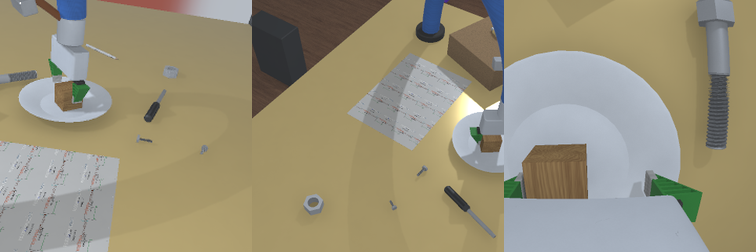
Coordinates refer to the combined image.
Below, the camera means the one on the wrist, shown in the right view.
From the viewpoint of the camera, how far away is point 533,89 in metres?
0.164

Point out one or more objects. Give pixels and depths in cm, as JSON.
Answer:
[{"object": "plate", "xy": [569, 116], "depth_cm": 18.1}, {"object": "bolt", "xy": [717, 64], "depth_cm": 17.6}, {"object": "cube", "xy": [556, 172], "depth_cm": 14.3}]

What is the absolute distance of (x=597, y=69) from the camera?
16.4cm

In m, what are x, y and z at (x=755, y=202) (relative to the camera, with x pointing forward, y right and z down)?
(0.243, 0.156, 0.088)

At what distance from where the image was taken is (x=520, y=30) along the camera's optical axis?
0.163 m

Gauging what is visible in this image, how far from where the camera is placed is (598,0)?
6.73 inches

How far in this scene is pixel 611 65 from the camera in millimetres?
163

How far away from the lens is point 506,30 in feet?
0.527

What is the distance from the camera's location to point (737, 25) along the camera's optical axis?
19.7 centimetres

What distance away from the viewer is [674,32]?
0.615 feet

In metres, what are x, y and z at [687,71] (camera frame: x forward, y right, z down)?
(0.196, 0.051, -0.048)
